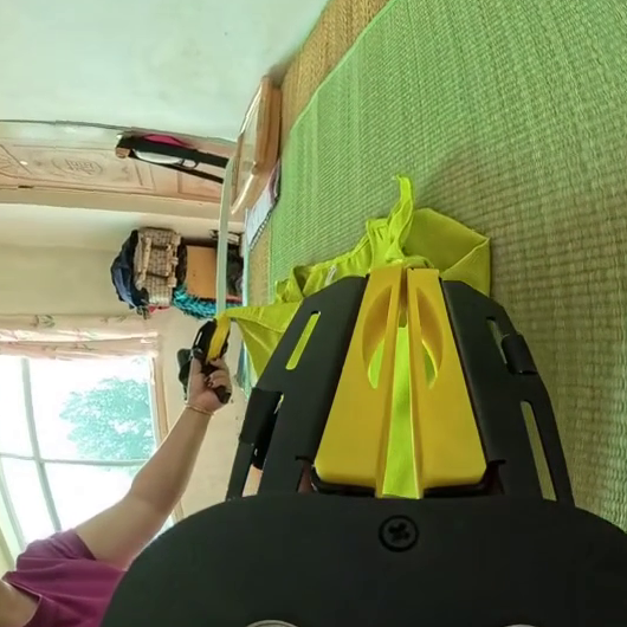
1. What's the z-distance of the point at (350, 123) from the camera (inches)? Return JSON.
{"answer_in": 18.5}
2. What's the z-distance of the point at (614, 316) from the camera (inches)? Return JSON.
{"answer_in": 5.7}
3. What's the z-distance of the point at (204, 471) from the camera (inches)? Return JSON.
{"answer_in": 121.2}
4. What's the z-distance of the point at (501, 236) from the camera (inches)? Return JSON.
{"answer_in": 9.0}
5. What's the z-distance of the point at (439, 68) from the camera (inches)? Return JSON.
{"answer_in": 11.0}
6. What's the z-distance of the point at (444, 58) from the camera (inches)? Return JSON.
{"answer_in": 10.7}
